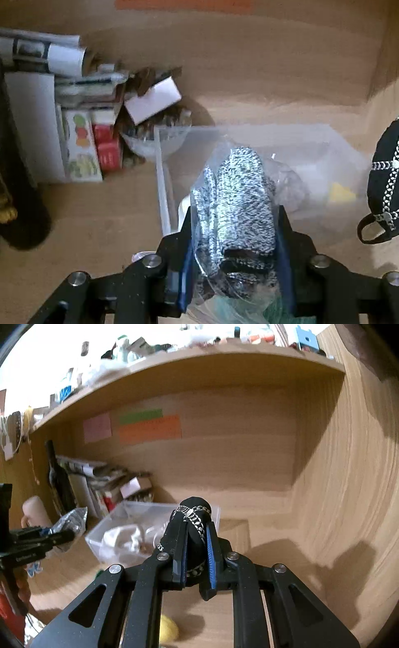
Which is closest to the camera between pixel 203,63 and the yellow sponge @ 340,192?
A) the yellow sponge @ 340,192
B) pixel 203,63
A)
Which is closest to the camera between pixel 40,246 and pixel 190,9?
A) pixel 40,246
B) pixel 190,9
A)
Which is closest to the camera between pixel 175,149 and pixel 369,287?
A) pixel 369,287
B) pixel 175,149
A)
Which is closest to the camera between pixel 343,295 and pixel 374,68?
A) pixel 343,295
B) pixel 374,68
A)
